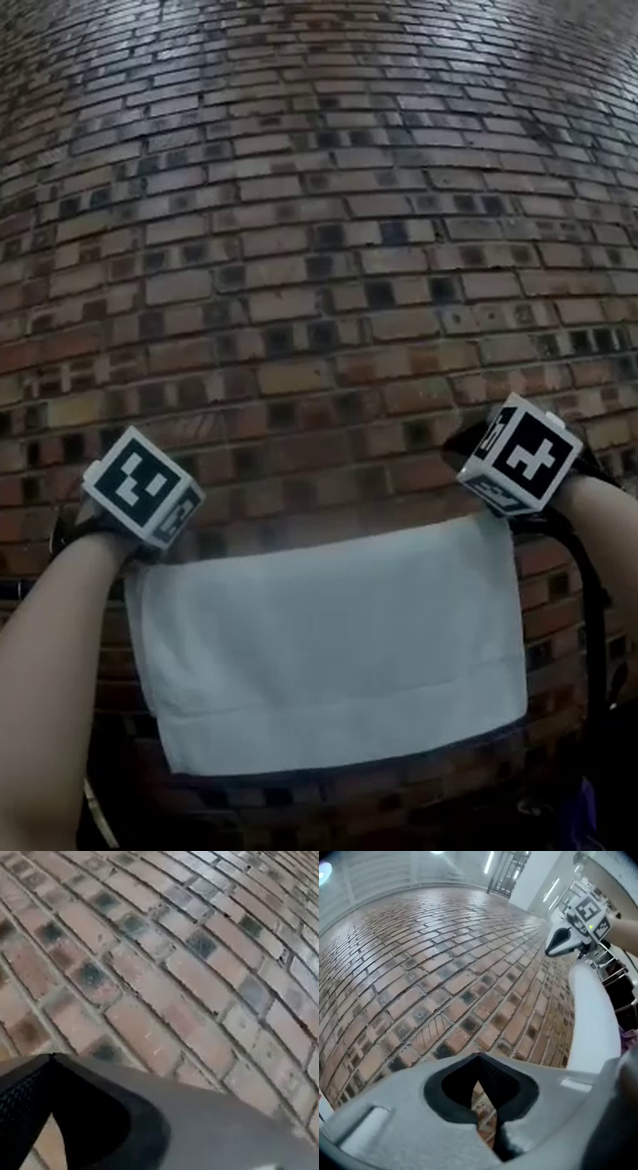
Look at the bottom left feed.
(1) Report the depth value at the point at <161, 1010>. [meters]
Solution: 0.307 m
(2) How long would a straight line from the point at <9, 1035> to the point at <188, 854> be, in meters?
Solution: 0.530 m
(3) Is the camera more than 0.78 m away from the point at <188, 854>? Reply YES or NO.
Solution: NO
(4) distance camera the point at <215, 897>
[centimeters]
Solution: 40.2 cm
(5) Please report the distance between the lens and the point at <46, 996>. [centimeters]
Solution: 25.8 cm
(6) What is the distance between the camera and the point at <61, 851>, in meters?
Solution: 0.331 m
